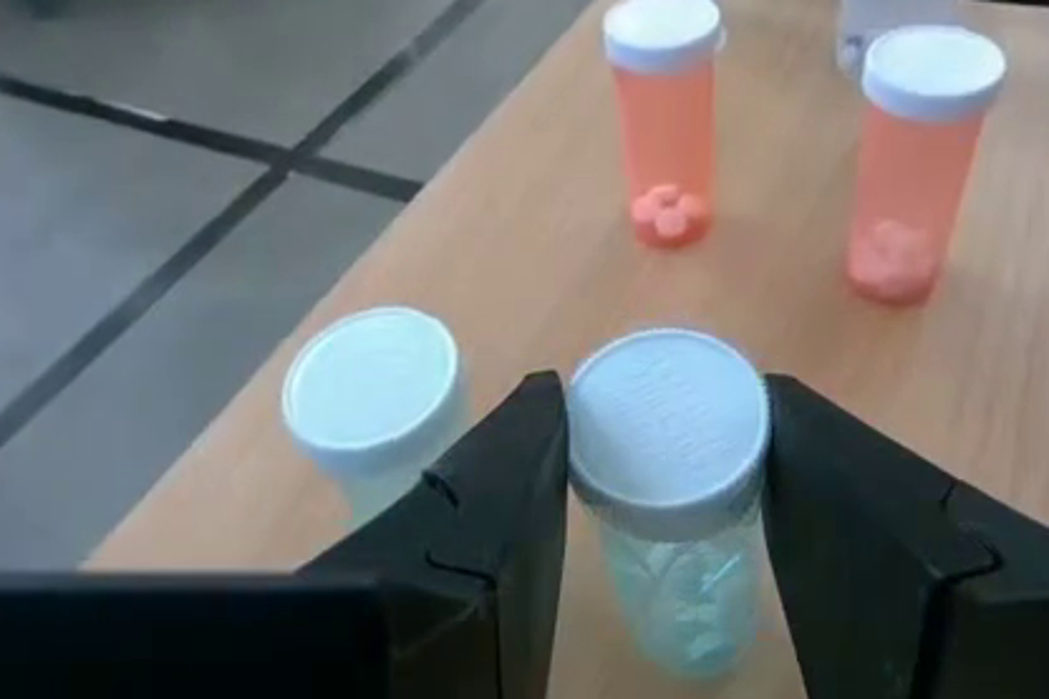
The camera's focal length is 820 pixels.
If a sheet were pulled sideways across the picture so it covered the pink bottle at column 934, row 66 before the white cap at column 664, row 392, which side would it come from, right or left?

right

Going sideways from the left border of the picture to the white cap at column 664, row 392, would the path cross the pink bottle at column 934, row 66's horizontal position?

no

If the two objects were actually the same size, which would look bigger in the image, the pink bottle at column 934, row 66 or the white cap at column 664, row 392?

the white cap

If you spun the picture half a turn, which of the white cap at column 664, row 392 or the pink bottle at column 934, row 66 would sit higher in the frame?

the white cap

